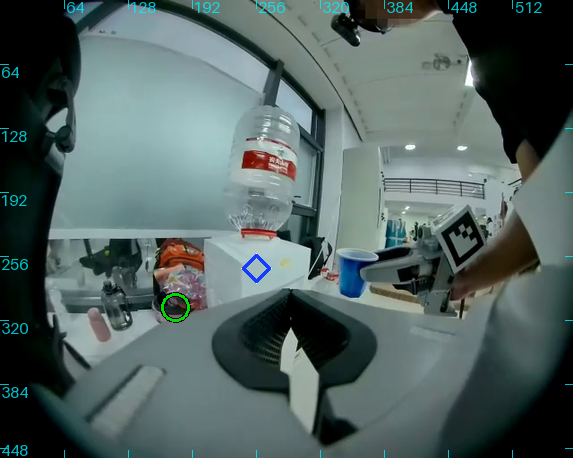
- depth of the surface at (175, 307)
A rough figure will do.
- The surface at (175, 307) sits about 42 cm away.
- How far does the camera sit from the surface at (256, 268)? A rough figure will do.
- It's about 29 cm away.
